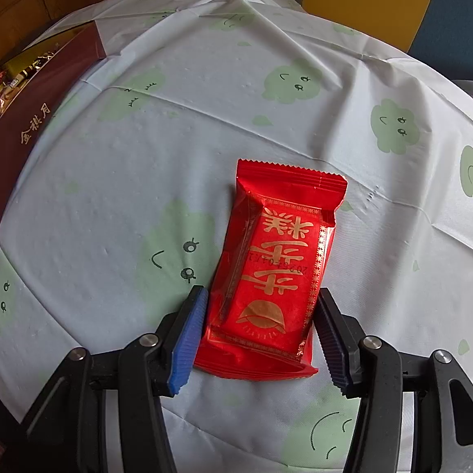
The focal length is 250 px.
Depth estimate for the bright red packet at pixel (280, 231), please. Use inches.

4.8 in

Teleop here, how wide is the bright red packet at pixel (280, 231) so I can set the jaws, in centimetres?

5.0 cm

